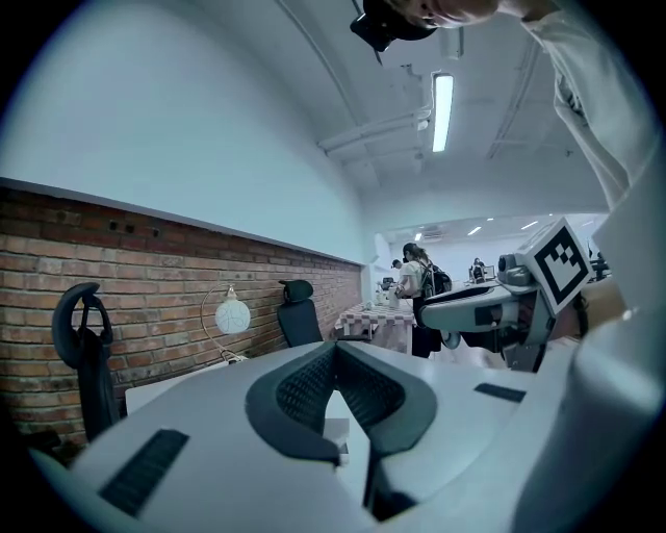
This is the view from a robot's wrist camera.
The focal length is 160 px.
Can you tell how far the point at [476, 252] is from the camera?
418.5 cm.
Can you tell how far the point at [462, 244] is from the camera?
441.0 cm.
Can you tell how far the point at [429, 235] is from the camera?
488.6 cm.
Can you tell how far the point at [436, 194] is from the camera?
261.1 cm.
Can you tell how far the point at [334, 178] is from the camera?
200.0 cm.
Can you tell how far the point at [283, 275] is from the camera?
117.7 cm.
